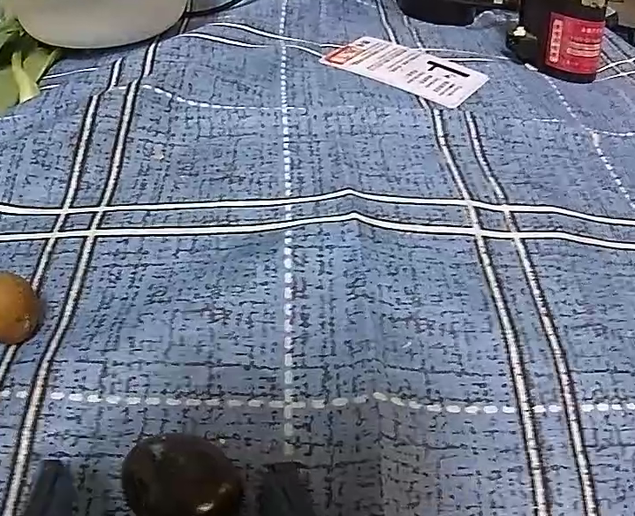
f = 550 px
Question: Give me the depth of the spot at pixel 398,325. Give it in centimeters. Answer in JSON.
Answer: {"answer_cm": 15.9}

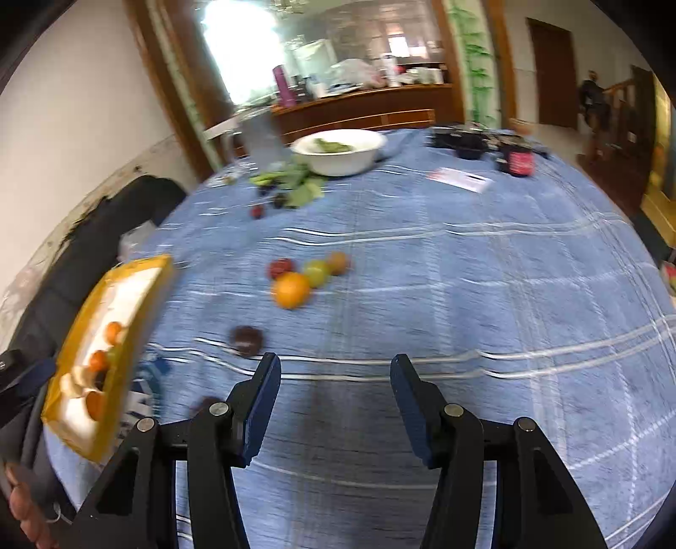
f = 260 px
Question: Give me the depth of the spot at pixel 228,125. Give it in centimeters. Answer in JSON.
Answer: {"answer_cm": 98.7}

